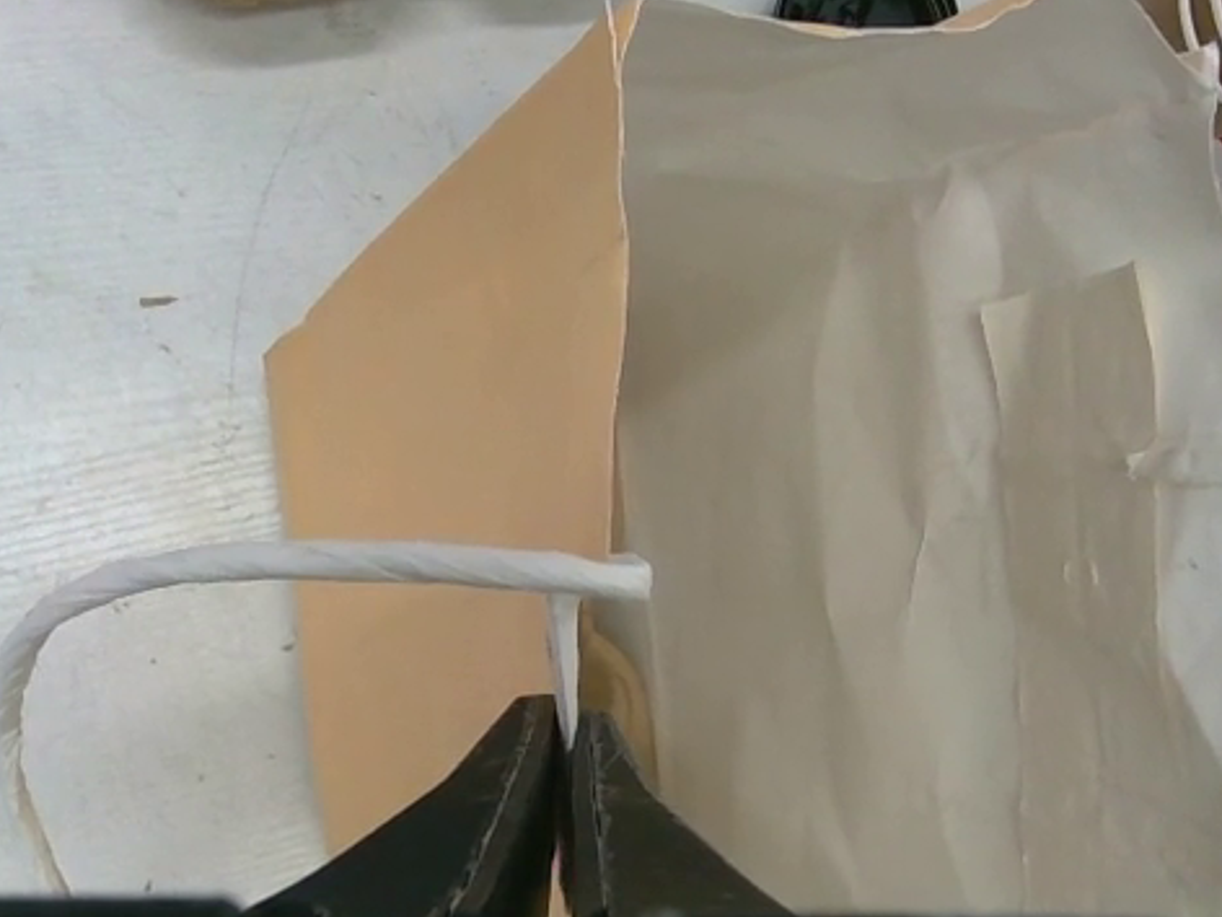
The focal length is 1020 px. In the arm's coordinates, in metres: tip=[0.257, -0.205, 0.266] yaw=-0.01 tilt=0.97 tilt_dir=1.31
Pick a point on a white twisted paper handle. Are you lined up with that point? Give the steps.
White twisted paper handle: pixel (570, 581)
Spot straight below the gripper: (361, 673)
Gap right in the image ≈ -0.006 m, after correcting for the viewing angle (in raw pixels, the point is right of the landing spot)
Gap up in the image ≈ 0.020 m
Image right, in the arm's axes = (cos(yaw), sin(yaw)) = (cos(-0.01), sin(-0.01)) = (1.000, -0.010)
Image up, in the arm's axes = (-sin(yaw), cos(yaw)) = (0.010, 1.000)
Move = gap right · image right + gap up · image up = -0.006 · (1.000, -0.010) + 0.020 · (0.010, 1.000) = (-0.006, 0.020) m
Goal = tip + move = (0.257, -0.205) + (-0.006, 0.020) = (0.251, -0.185) m
Distance to move = √((-0.006)² + 0.020²) = 0.021 m
Lined up (within 0.02 m)? 0.021 ≥ 0.02, so no
